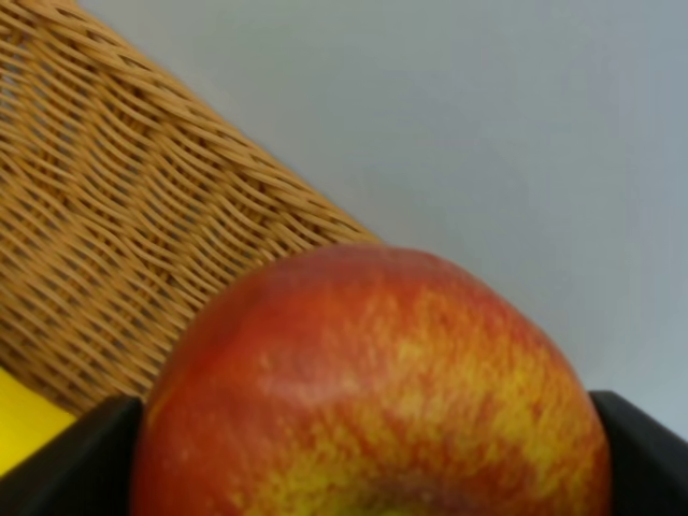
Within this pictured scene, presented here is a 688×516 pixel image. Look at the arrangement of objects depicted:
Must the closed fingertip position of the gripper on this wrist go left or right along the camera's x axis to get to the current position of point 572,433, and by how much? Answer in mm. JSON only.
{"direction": "right", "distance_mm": 27}

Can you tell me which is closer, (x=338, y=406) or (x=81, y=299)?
(x=338, y=406)

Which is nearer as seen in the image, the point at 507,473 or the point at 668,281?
the point at 507,473

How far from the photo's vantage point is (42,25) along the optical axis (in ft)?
0.69

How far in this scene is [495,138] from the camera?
0.627 ft

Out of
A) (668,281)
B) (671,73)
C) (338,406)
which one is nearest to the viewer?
(338,406)

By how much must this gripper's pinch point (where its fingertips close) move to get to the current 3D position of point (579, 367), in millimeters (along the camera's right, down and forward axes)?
(79, 6, 111)

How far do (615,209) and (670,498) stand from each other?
119 mm

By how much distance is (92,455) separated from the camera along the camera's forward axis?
9.4cm

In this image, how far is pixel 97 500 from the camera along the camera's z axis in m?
0.10

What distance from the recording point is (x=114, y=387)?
224 millimetres

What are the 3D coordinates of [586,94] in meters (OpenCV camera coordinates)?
(0.067, -0.046, 0.179)

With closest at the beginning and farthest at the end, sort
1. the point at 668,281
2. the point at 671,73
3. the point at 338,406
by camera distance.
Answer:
1. the point at 338,406
2. the point at 671,73
3. the point at 668,281

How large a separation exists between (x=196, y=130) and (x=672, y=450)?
0.546ft

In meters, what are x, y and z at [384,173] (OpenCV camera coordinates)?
(0.013, -0.029, 0.214)

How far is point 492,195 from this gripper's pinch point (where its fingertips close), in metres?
0.10

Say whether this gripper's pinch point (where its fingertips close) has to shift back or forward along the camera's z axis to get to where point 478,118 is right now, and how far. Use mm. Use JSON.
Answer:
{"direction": "forward", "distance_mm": 70}

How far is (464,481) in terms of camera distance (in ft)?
0.28

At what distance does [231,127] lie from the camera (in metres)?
0.22

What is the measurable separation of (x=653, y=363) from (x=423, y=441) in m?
0.16

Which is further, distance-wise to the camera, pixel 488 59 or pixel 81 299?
pixel 81 299

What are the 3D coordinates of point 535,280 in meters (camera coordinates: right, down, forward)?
(0.063, 0.006, 0.213)

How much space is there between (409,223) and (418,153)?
2.9 cm

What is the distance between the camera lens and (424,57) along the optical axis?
186 mm

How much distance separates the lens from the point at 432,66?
187mm

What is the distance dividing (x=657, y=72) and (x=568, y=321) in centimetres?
8.4

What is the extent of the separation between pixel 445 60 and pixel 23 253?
0.503 ft
